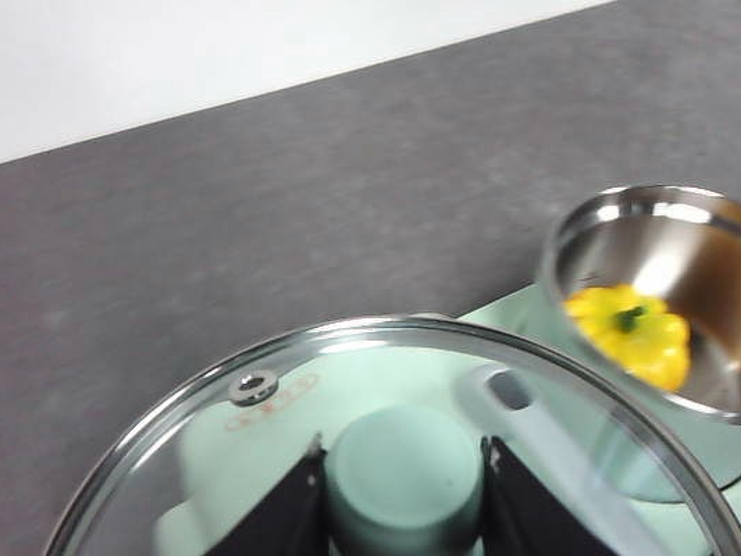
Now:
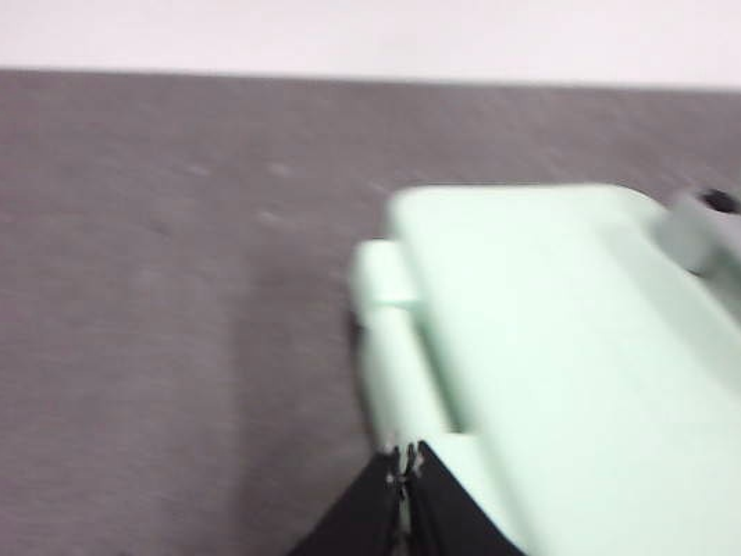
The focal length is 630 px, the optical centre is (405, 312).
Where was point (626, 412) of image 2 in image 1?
out of view
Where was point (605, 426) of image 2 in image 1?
out of view
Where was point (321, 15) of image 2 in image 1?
[42, 80]
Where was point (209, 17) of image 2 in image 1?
out of view
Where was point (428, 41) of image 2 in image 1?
[182, 69]
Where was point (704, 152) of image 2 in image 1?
[502, 134]
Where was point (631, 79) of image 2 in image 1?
[417, 45]
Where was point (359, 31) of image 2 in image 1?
[95, 83]
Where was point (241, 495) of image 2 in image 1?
out of view
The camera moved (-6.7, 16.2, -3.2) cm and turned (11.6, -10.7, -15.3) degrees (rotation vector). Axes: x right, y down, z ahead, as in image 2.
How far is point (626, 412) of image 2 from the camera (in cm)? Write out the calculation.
Same point in image 1: out of view, so can't triangulate
Depth ≈ 24.2 cm
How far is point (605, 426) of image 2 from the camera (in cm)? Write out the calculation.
Same point in image 1: out of view, so can't triangulate
Depth ≈ 23.5 cm
